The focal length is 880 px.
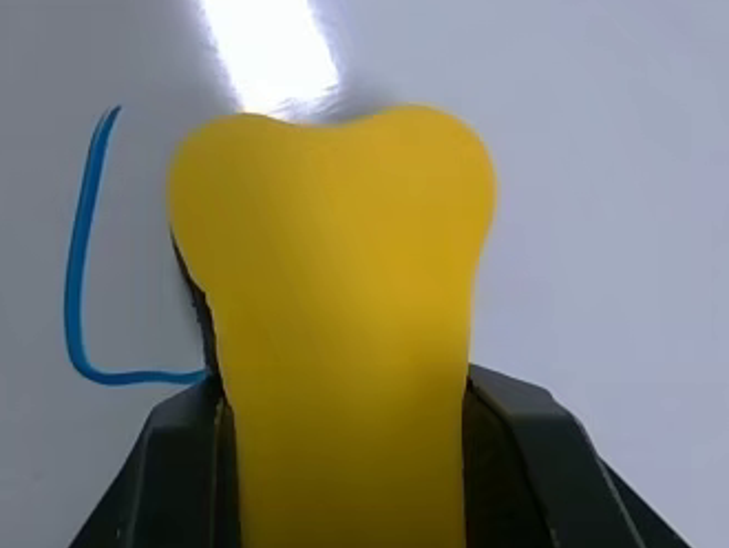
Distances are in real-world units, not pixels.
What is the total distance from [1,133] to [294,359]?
0.054m

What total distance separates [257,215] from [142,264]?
0.030 metres

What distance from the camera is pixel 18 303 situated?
111 millimetres

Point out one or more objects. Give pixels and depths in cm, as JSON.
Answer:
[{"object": "curved stroke", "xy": [74, 270], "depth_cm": 11.3}, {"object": "yellow eraser", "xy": [334, 352], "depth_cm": 9.1}]

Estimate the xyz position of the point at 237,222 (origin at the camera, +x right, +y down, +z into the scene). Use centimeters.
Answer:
(-1.3, -0.5, 9.1)

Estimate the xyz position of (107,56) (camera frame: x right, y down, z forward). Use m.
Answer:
(-0.034, -0.029, 0.114)

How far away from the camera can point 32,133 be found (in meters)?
0.112

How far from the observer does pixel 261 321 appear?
90 millimetres

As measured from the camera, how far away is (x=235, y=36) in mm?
118

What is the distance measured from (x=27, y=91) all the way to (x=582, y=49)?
2.95 inches

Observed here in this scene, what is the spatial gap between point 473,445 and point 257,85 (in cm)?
5.7

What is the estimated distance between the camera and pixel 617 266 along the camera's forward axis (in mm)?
124

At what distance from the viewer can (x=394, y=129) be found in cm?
9.6

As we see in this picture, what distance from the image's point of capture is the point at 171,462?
7.6 cm

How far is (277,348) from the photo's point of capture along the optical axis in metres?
0.090
